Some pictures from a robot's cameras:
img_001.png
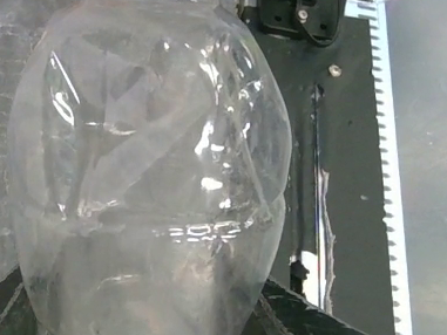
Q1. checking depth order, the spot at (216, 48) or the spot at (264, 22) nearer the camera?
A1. the spot at (216, 48)

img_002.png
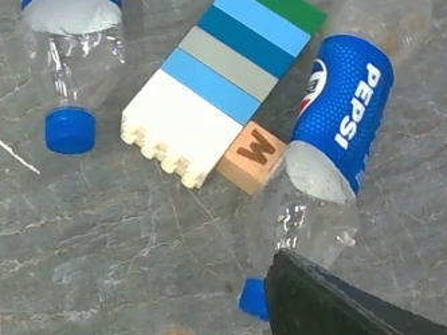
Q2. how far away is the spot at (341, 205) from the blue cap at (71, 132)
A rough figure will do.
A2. about 158 mm

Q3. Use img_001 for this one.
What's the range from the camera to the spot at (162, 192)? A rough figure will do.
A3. about 81 mm

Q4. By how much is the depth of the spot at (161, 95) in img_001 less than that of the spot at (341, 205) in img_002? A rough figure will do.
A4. 262 mm

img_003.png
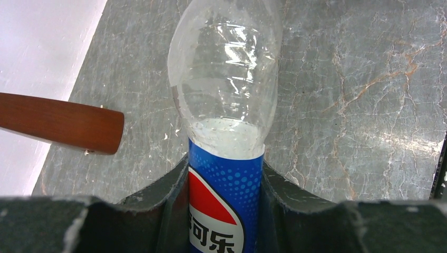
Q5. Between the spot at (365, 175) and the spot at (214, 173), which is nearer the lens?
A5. the spot at (214, 173)

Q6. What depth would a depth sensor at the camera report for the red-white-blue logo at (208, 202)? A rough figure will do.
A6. about 94 mm

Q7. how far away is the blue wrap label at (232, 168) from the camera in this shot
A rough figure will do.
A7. about 87 mm

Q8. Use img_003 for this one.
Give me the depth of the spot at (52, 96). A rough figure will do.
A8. about 561 mm

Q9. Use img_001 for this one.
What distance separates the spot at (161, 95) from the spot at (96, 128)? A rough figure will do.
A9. about 12 mm

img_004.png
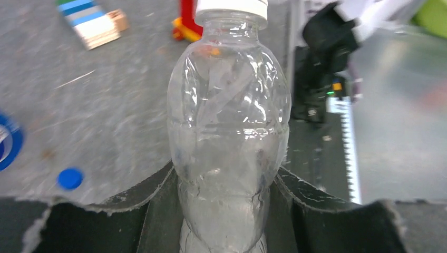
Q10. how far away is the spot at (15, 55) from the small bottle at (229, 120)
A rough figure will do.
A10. about 551 mm

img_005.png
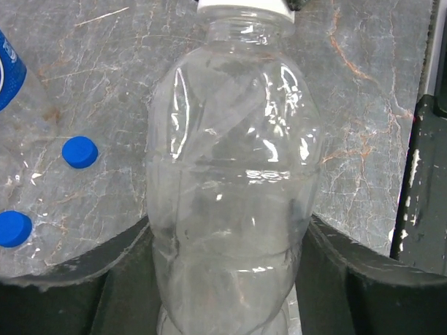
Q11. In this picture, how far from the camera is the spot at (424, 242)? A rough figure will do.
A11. about 275 mm

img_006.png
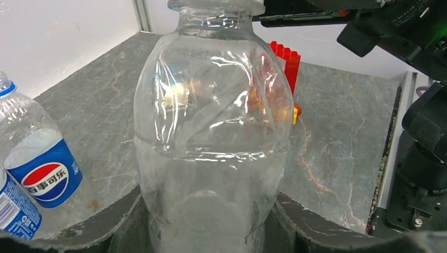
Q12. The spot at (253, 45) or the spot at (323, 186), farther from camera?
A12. the spot at (323, 186)

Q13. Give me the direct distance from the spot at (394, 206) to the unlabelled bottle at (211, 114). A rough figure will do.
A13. about 400 mm

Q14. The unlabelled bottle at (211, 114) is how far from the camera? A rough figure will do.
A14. about 85 mm

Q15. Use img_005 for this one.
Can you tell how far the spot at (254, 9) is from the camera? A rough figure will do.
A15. about 93 mm

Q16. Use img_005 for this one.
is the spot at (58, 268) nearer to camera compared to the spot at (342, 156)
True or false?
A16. true

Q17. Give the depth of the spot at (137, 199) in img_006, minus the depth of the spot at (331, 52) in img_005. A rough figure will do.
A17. -272 mm

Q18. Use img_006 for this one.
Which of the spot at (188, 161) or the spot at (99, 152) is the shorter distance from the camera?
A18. the spot at (188, 161)

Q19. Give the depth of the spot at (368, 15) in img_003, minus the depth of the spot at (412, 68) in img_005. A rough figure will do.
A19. -81 mm

